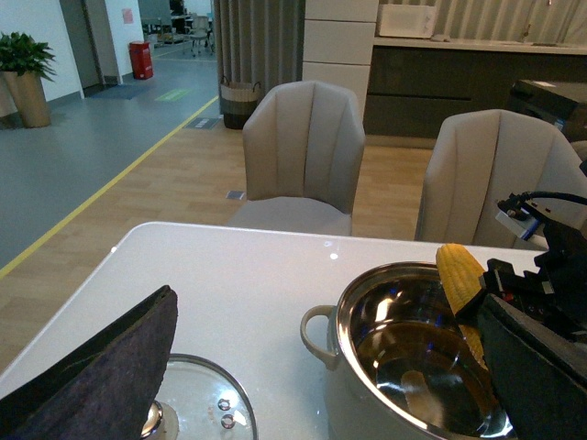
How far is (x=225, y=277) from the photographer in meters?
0.69

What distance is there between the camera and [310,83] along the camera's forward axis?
1.41m

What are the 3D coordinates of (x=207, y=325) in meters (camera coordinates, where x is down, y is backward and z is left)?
(0.159, -0.576, 0.134)

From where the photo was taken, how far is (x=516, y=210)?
353mm

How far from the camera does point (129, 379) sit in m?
0.08

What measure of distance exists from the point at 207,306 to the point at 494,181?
39.06 inches

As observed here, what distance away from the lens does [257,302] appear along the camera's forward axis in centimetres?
62.6

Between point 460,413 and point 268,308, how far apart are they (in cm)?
31.7

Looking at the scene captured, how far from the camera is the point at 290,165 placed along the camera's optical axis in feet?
5.04

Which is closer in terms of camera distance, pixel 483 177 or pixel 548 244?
pixel 548 244

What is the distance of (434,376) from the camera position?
0.45 m

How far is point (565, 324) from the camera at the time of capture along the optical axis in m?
0.28

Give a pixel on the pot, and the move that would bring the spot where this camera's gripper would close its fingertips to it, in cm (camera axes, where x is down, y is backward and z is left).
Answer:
(345, 403), offset (16.0, -26.9, -4.5)

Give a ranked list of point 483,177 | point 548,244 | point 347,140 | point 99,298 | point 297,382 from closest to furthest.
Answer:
1. point 548,244
2. point 297,382
3. point 99,298
4. point 483,177
5. point 347,140

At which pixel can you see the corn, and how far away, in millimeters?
[459, 275], 354 millimeters

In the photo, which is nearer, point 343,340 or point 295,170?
point 343,340

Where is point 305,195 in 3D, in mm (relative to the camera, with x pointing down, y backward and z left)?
(-129, -1607, -57)

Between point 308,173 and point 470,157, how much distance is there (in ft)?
2.10

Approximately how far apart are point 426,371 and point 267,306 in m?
0.27
